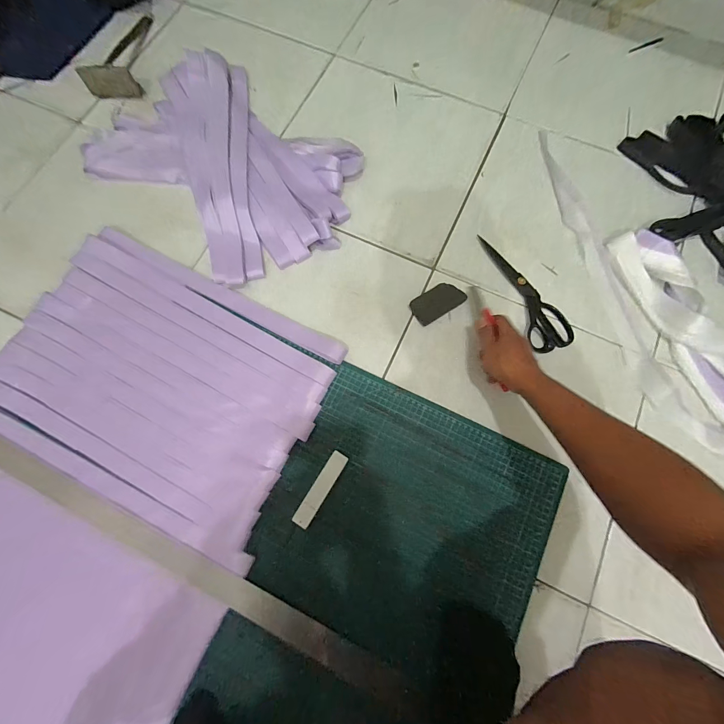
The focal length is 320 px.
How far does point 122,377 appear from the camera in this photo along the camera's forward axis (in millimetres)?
531

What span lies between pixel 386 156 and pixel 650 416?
0.656 meters

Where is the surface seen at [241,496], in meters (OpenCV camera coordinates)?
(-0.180, 0.202, 0.479)

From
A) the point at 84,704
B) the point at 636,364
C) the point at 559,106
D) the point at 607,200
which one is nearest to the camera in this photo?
the point at 84,704

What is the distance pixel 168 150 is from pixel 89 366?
42.7cm

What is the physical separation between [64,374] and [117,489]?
21.8cm

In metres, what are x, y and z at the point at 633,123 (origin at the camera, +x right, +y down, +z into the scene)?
(0.540, -0.475, 0.637)

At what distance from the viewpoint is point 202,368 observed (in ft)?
1.744

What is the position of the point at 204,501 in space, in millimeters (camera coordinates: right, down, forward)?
(-237, 210, 480)

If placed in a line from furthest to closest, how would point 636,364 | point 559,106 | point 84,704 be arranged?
point 559,106 → point 636,364 → point 84,704

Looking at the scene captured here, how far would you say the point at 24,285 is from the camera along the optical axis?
23.25 inches

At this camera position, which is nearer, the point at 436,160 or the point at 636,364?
the point at 636,364

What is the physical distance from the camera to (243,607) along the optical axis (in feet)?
1.474

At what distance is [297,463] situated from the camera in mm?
490

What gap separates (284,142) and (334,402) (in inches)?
19.69

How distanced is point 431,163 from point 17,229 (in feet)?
2.676

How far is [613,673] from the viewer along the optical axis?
0.226m

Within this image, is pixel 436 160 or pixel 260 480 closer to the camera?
pixel 260 480

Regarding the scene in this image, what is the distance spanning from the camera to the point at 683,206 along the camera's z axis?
59.0 centimetres

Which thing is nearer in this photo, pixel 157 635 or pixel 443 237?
pixel 157 635

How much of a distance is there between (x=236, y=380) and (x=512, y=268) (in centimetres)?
51.4

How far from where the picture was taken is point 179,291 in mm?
556

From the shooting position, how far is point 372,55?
70.8 cm
